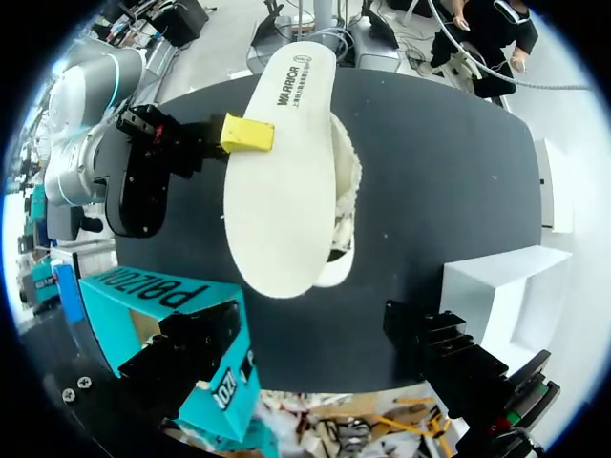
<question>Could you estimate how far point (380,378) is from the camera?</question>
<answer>About 0.337 metres</answer>
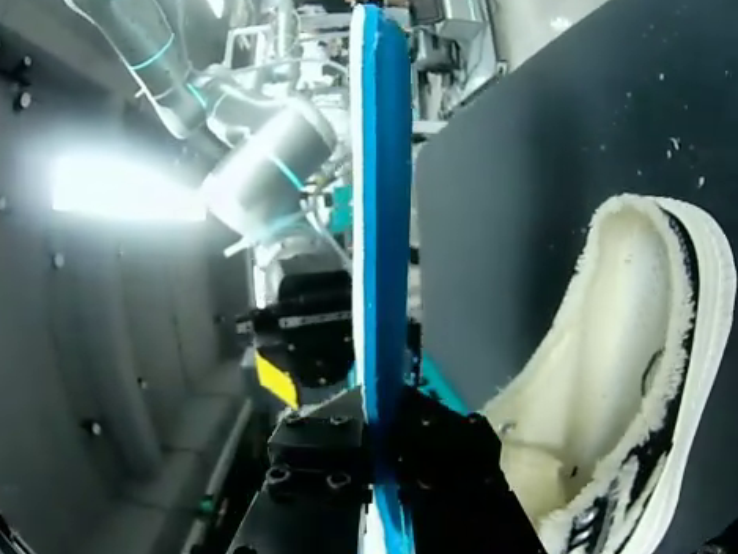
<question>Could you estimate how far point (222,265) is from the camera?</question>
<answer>About 5.055 metres</answer>
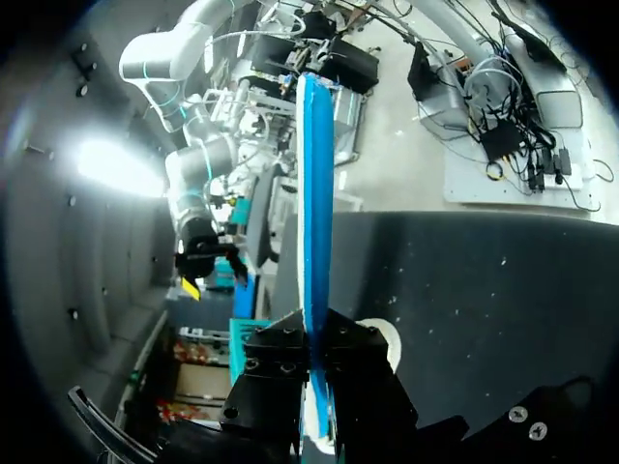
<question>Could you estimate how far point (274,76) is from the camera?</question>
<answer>About 1.689 metres</answer>
